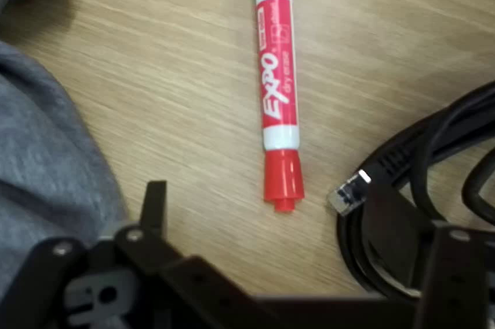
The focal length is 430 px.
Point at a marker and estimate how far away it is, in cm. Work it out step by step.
Pixel: (284, 182)
Endpoints: (261, 88), (295, 87)
Size in the image = √((295 − 261)² + (88 − 87)²) = 34 px
Physical size ≈ 1.6 cm
Distance = focal length × physical size / size in the image = 430 × 1.6 / 34 = 20.2 cm
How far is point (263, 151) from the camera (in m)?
0.204
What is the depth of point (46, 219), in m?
0.175
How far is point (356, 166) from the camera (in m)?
0.198
